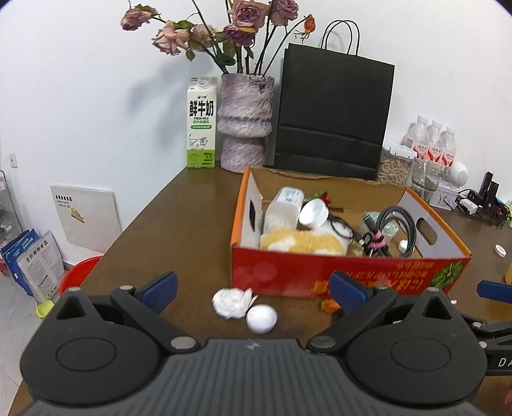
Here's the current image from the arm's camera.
**Question:** A slot cut to match the width of the white bottle cap at (x=313, y=214) is used for the milk carton at (x=201, y=120). Is the slot too narrow or too wide for it?
**Answer:** Too narrow

**Question:** If the image were rotated by 180 degrees, would the white bottle cap at (x=313, y=214) lie to the right or left of the white tissue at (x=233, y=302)?
**Answer:** Left

**Question:** To get the white bottle cap at (x=313, y=214) sliding toward the white tissue, which side of it do I hit, right or left, camera view?
**Answer:** Right

**Question:** Would the centre of the photo get closer to the black paper bag at (x=335, y=96) if the black paper bag at (x=335, y=96) were nudged slightly rightward?
**Answer:** No

**Question:** If the photo were rotated a quarter turn clockwise, would the red cardboard box at (x=416, y=273) end up nearer the bottom or top?
**Answer:** Bottom

